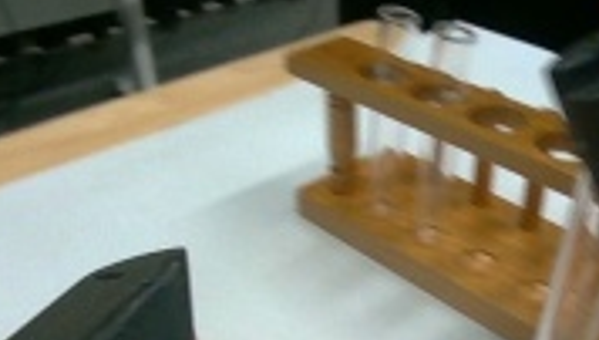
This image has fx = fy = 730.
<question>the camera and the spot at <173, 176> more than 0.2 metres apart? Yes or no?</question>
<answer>yes</answer>
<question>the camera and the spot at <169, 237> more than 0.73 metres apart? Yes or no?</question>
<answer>no</answer>
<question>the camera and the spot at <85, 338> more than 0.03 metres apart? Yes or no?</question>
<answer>yes</answer>
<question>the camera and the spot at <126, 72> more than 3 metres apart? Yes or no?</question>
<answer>no</answer>
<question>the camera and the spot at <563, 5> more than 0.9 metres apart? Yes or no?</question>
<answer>yes</answer>
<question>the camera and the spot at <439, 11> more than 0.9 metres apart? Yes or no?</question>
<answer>yes</answer>
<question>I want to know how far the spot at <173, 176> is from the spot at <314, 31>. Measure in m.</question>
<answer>It's about 1.972 metres.</answer>
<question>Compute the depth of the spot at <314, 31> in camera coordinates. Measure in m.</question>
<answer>The spot at <314, 31> sits about 2.343 metres away.</answer>
